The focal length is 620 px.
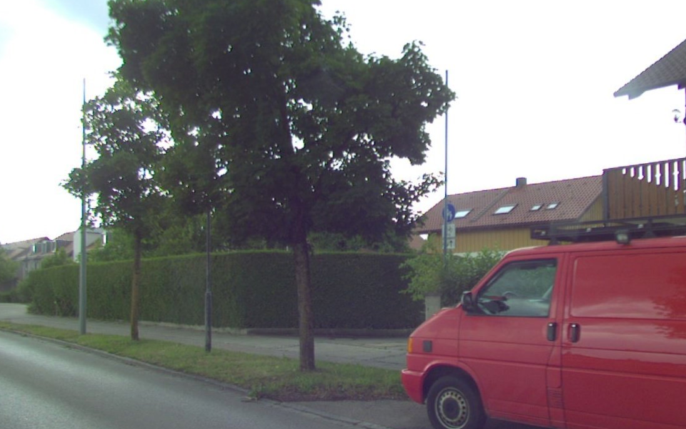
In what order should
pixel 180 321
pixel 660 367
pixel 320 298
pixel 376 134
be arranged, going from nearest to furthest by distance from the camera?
pixel 660 367, pixel 376 134, pixel 320 298, pixel 180 321

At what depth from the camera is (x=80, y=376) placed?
1027 cm

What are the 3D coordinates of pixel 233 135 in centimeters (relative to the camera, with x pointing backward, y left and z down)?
(-972, 166, -115)

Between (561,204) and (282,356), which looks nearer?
(282,356)

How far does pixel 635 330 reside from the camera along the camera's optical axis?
4.67m

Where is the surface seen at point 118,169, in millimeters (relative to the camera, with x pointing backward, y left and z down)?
(-13190, 4593, -872)

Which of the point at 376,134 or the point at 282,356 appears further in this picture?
the point at 282,356

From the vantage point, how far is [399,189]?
31.9 ft

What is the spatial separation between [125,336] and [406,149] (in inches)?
490

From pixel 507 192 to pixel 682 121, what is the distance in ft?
86.6

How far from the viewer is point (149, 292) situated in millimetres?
20287

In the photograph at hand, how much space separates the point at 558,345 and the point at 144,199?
39.8 feet

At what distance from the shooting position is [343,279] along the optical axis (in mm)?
16707

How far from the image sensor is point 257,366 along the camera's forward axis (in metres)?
10.2

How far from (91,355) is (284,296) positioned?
500 cm

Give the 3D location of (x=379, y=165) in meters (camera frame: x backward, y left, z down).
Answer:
(-9.19, -0.54, -0.69)

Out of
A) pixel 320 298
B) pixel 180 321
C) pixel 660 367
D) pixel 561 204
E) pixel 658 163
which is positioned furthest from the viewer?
pixel 561 204

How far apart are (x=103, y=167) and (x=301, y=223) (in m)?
6.44

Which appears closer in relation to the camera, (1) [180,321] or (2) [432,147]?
(2) [432,147]

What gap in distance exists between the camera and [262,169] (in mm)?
8931

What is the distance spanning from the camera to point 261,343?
15085 mm

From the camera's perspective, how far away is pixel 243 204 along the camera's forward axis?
30.7 ft

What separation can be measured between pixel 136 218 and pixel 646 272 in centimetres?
1250
